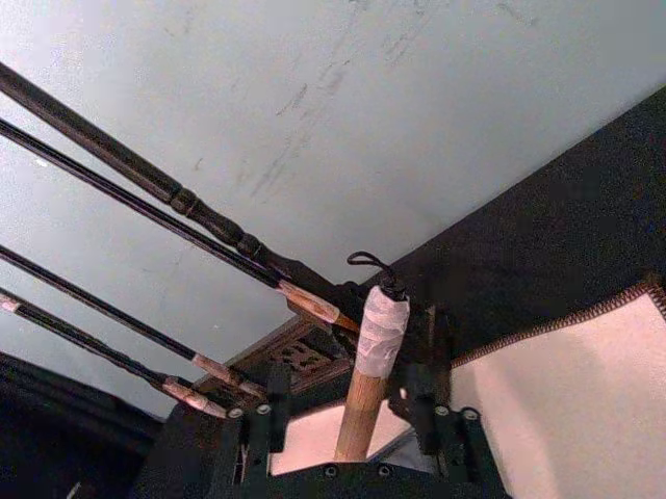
The point at (335, 116) vs the point at (545, 89): how much deeper into the scene is the first? Use inches.

roughly 1.9 inches

What's the spatial distance between the point at (447, 338) and the point at (335, 116)? Use inches.

roughly 7.7 inches

So how far is the point at (380, 109) from the point at (144, 50)? Use inches.

roughly 7.8 inches

What depth does the camera see the point at (380, 109) at? Use inches.

roughly 12.8 inches

Work out how far the point at (447, 338) is from the camera's viewpoint. Use inches.

roughly 11.4 inches

i need the depth for the point at (267, 74)
Use inches.

roughly 12.7 inches

In three-dimensional space, how far apart are the point at (267, 74) and the point at (545, 89)? Use inches.

roughly 8.1 inches

